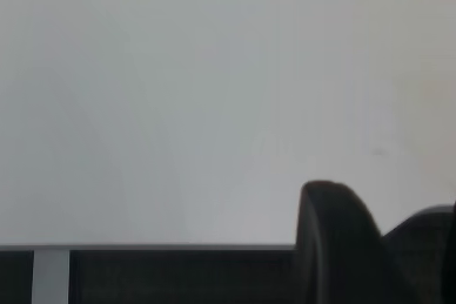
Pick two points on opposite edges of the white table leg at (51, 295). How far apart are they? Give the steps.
Physical span ≈ 6.7 cm
Edge pixels: (32, 295), (67, 296)
Span in the image = √((67 − 32)² + (296 − 295)²) = 35 px
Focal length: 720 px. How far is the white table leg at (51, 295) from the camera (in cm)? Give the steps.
Distance = focal length × physical span ÷ span in the image = 720 × 6.7 ÷ 35 = 137.8 cm
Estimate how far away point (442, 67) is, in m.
0.518
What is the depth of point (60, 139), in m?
0.498
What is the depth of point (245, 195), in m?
0.478
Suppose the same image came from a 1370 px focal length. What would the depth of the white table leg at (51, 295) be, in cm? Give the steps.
Distance = focal length × physical span ÷ span in the image = 1370 × 6.7 ÷ 35 = 262.3 cm
